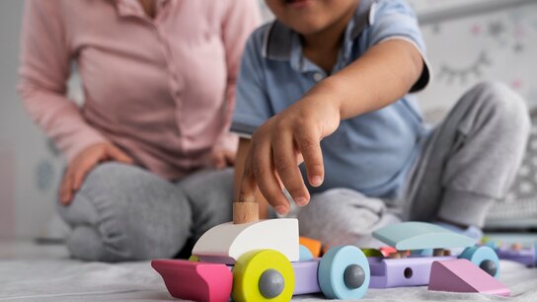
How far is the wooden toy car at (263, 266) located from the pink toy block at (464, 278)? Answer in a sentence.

A string stretched from the wooden toy car at (263, 266) to the pink toy block at (464, 278) would measure 0.162 metres.

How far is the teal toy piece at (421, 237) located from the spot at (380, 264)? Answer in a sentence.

A string stretched from the teal toy piece at (421, 237) to the spot at (380, 264) would measure 0.048 metres.

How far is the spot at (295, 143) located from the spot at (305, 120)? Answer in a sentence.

A string stretched from the spot at (295, 143) to the spot at (305, 120) would measure 0.020 metres.

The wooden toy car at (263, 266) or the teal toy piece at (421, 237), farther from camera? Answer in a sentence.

Comparing the wooden toy car at (263, 266) with the teal toy piece at (421, 237), the object at greater depth is the teal toy piece.

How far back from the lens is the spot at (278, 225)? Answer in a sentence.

The estimated depth of the spot at (278, 225) from the camera is 0.651 metres.

